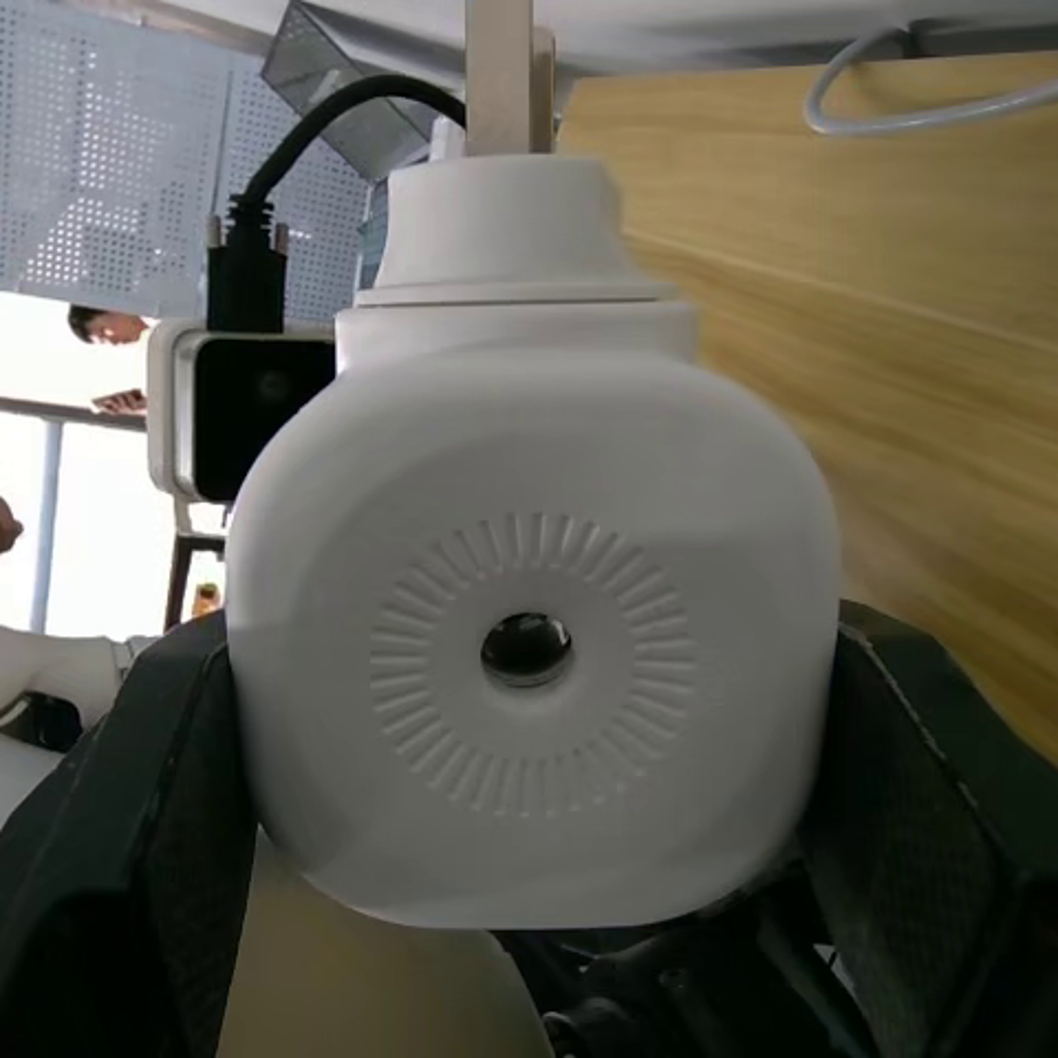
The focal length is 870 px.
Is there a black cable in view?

Yes, a black cable curves down to a plug at the upper left.

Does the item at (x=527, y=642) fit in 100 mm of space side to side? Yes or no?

yes

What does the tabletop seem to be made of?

It seems to be made of light wood or a wood-look laminate.

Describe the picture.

A dark gripper holds a rounded white object with a ring of grooves around a dark center, beside a wood-look surface, with a camera-like device, a black cable and a person in the background.

